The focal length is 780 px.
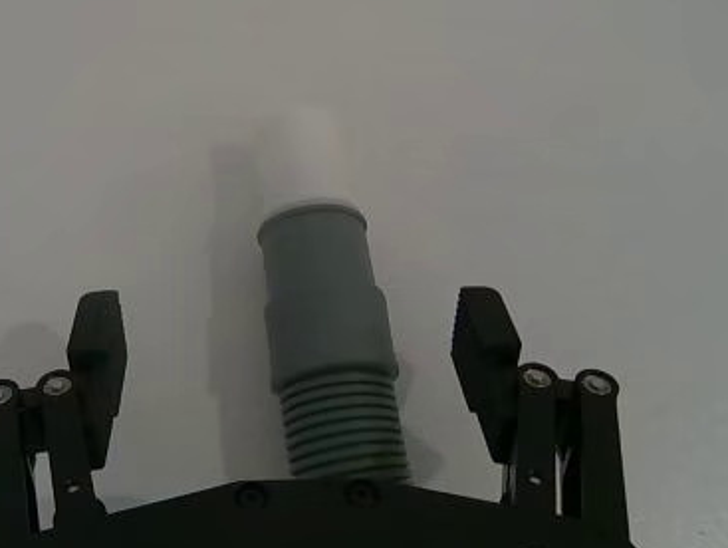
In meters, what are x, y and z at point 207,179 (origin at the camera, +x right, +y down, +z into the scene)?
(-0.042, -0.025, 0.203)

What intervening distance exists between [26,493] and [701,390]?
0.156m

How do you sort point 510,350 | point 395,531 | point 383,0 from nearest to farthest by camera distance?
point 395,531 → point 510,350 → point 383,0

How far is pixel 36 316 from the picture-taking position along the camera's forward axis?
0.181m

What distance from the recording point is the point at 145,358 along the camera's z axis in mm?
182

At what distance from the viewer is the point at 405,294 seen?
0.651 feet

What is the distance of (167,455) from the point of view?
0.571 feet

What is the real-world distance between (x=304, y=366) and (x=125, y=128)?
0.090 meters

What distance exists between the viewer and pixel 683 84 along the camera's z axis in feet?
0.784

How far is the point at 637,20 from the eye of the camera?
9.72 inches

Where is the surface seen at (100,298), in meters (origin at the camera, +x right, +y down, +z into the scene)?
(-0.055, 0.005, 0.157)

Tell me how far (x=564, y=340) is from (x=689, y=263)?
43 millimetres

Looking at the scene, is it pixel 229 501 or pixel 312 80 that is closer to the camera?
pixel 229 501

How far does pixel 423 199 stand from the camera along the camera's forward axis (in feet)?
0.690

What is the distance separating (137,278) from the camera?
0.189 m

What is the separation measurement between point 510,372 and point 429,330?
41 millimetres

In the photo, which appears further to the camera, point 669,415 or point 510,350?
point 669,415

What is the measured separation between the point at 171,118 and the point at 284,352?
82 millimetres

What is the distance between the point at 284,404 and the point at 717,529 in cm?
10.2

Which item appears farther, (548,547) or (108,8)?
(108,8)

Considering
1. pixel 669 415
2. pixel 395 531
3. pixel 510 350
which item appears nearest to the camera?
pixel 395 531

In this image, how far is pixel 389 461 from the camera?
0.158 m

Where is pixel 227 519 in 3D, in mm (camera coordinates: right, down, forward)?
(-18, 32, 103)
